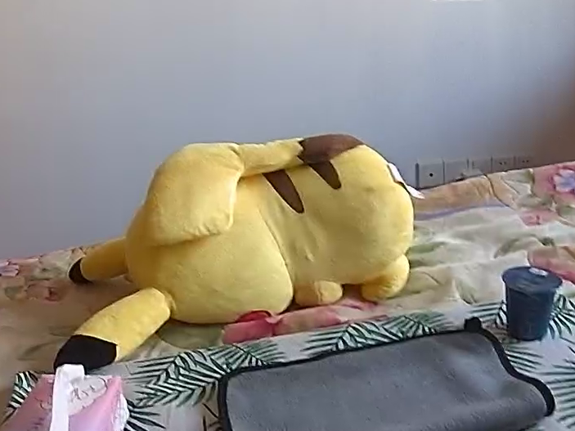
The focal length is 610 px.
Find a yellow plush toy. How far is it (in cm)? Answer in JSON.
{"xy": [235, 229], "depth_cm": 72.2}
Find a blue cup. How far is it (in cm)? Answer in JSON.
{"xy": [531, 288], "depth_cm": 60.0}
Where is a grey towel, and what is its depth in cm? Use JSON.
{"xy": [335, 414], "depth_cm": 53.1}
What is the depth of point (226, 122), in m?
1.631
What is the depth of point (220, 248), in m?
0.714
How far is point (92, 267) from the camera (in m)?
0.867
